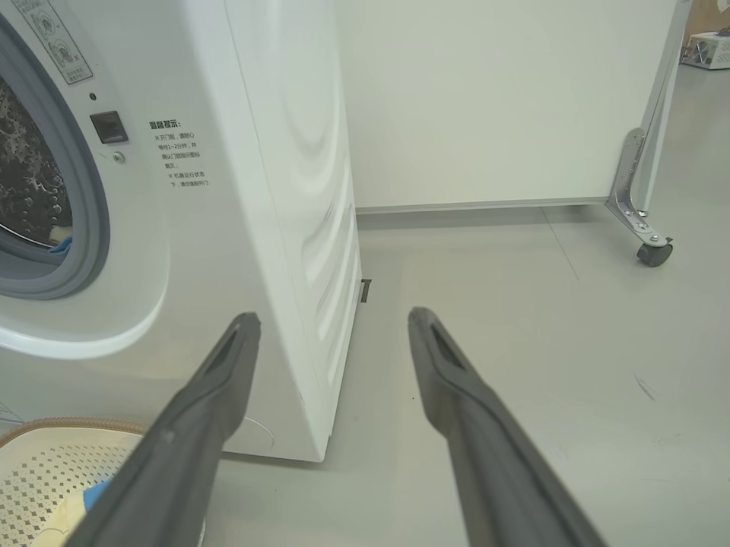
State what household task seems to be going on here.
doing laundry
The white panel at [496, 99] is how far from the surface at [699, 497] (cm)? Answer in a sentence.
It comes to 74.1cm.
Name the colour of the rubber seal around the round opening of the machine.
grey
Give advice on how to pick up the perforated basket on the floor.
Grip it by the rim and keep it level so the contents don't spill.
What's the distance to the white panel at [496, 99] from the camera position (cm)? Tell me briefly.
Estimated at 82.0cm.
